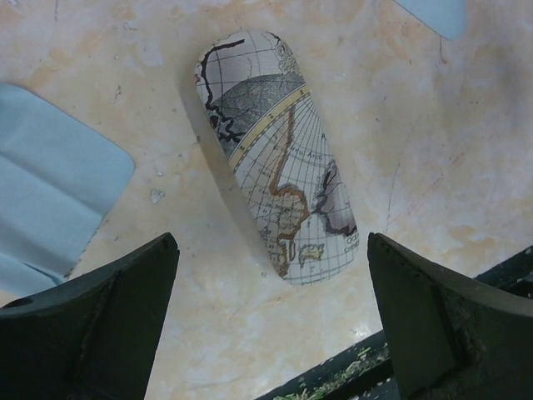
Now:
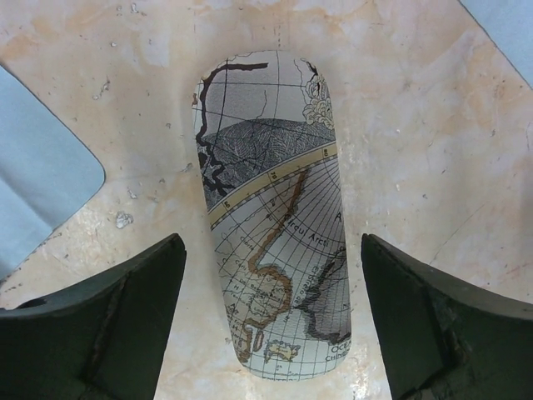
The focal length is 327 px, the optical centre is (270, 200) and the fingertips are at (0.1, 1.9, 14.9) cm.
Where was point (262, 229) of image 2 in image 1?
[273, 159]
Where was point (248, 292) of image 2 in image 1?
[275, 211]
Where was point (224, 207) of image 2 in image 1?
[240, 151]
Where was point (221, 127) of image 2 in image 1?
[224, 92]
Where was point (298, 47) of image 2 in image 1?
[256, 29]
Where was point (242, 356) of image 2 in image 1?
[282, 269]
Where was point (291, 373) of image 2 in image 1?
[322, 271]
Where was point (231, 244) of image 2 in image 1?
[252, 178]
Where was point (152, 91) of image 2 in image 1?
[155, 86]
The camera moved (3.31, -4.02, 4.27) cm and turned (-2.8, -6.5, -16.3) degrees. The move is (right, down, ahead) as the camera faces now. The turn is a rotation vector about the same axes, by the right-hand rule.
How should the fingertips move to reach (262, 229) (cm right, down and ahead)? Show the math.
In image 1: (273, 159)
Lens distortion: small
Corrected for the turn = (273, 159) rotated by (2.8, 6.5, 16.3) degrees = (324, 150)
Shift in y = 150 − 229 = -79 px
Pixels from centre = 150 − 200 = -50 px
Depth = (focal length × move down − pixels from centre × move ahead) ÷ shift = (327 × (-4.02) − (-50) × 4.27) ÷ (-79) = (-1314.54 − (-213.5)) ÷ (-79) = -1101.04 ÷ (-79) = 13.9 cm
Right of the camera = (x − centre x) × depth ÷ focal length = (262 − 270) × 13.9 ÷ 327 = -0.3 cm
Down from the camera = (y − centre y) × depth ÷ focal length = (229 − 200) × 13.9 ÷ 327 = 1.2 cm
From the fingertips = (right, down, depth) − fingertips = (-0.3, 1.2, 13.9) − (0.1, 1.9, 14.9) = (-0.4, -0.7, -1.0) cm
Is that point where the fingertips would close? maybe
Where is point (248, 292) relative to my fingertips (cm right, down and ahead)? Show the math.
In image 1: (275, 211)
Lens distortion: small
Corrected for the turn = (275, 211) rotated by (2.8, 6.5, 16.3) degrees = (311, 201)
Shift in y = 201 − 292 = -91 px
Pixels from centre = 201 − 200 = 1 px
Depth = (focal length × move down − pixels from centre × move ahead) ÷ shift = (327 × (-4.02) − 1 × 4.27) ÷ (-91) = (-1314.54 − 4.27) ÷ (-91) = -1318.81 ÷ (-91) = 14.5 cm
Right of the camera = (x − centre x) × depth ÷ focal length = (248 − 270) × 14.5 ÷ 327 = -1.0 cm
Down from the camera = (y − centre y) × depth ÷ focal length = (292 − 200) × 14.5 ÷ 327 = 4.1 cm
From the fingertips = (right, down, depth) − fingertips = (-1.0, 4.1, 14.5) − (0.1, 1.9, 14.9) = (-1.1, 2.2, -0.4) cm
Is that point where the fingertips would close? yes
